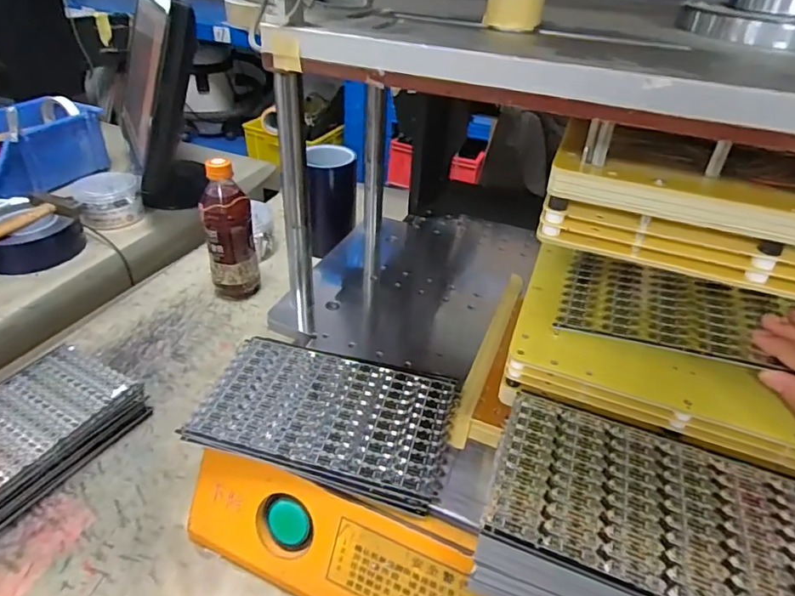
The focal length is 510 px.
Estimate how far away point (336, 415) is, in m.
0.419
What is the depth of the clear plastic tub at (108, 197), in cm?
87.1
